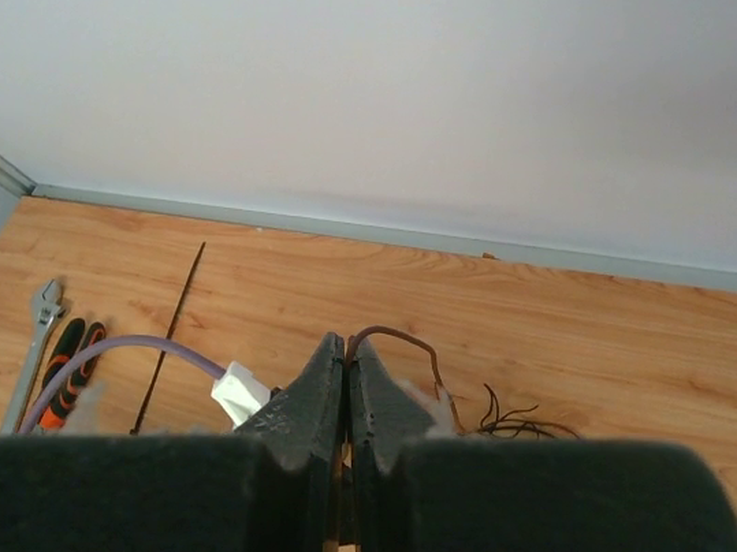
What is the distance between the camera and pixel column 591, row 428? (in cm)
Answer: 44.1 cm.
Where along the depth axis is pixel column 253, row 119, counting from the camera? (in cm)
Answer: 50.2 cm.
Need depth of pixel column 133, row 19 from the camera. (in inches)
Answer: 16.8 in.
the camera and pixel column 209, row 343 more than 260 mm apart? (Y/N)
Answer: Y.
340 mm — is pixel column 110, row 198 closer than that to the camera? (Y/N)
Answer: N.
